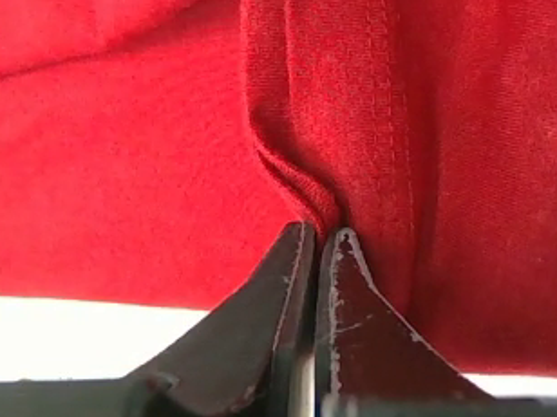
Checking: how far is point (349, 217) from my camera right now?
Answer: about 14.8 cm
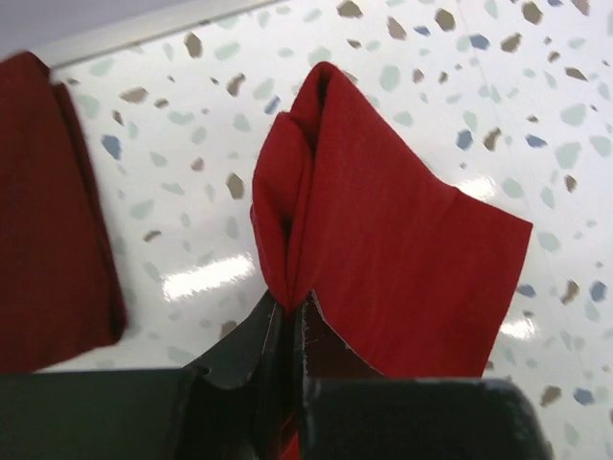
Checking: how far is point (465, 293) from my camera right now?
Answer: about 28.2 cm
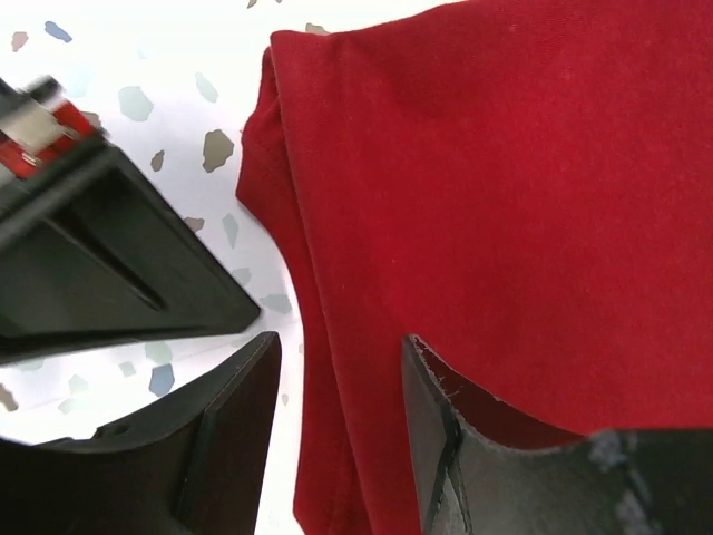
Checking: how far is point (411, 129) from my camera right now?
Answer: about 17.3 cm
